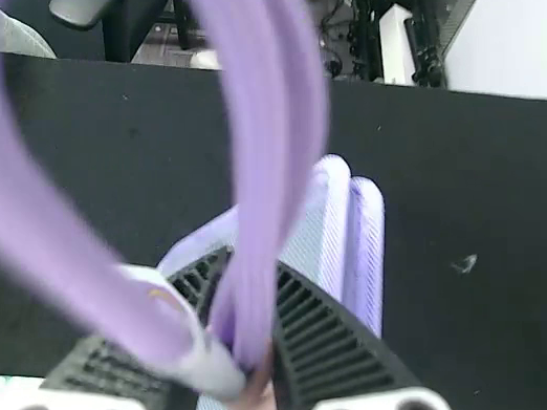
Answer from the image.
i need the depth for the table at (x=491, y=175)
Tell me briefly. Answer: Looks like 395 millimetres.
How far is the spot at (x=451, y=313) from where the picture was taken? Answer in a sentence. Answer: Its depth is about 352 millimetres.
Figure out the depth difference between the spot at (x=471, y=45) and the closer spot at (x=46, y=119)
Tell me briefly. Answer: 458 millimetres more distance.
